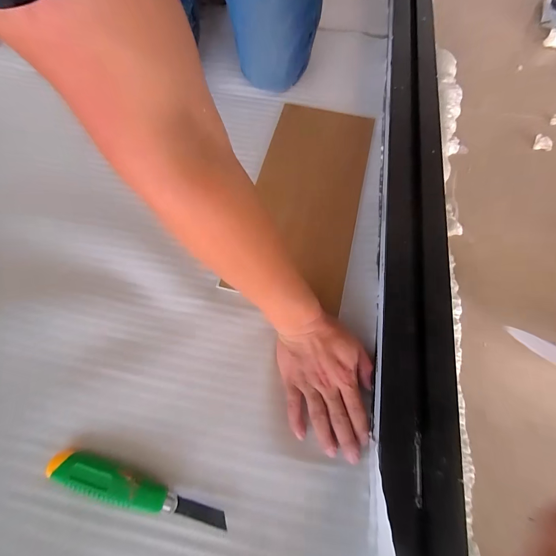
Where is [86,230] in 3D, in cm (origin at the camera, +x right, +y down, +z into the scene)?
(-73.5, -18.3, 112.5)

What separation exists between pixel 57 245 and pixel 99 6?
1138mm

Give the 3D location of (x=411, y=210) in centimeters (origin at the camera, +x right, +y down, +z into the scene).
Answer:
(19.7, -10.0, 43.4)

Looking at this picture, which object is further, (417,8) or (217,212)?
(417,8)

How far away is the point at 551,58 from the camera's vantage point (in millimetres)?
650

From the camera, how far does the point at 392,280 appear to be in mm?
399

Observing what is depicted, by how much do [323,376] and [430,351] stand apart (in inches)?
5.12

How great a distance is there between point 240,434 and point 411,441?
0.199 m

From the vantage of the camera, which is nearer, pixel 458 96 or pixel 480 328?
pixel 480 328

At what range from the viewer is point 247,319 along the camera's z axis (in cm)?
42.4

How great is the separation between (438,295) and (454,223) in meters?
0.147

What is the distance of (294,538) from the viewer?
1.018 ft

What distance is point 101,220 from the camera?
3.839 ft

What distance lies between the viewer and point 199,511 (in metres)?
0.321

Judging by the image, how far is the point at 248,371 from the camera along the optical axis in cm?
39.6

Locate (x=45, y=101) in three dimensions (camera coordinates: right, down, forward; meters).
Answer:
(-0.799, -0.608, 1.008)

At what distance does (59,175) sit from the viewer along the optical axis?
1034 mm

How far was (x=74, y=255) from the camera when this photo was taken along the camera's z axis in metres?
1.086

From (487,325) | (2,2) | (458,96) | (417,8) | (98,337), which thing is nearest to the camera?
(2,2)

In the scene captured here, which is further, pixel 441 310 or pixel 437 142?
pixel 437 142

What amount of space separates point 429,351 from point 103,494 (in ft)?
1.318

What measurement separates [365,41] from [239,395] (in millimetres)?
828

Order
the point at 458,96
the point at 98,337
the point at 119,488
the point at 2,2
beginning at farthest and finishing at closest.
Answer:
the point at 458,96 → the point at 98,337 → the point at 119,488 → the point at 2,2
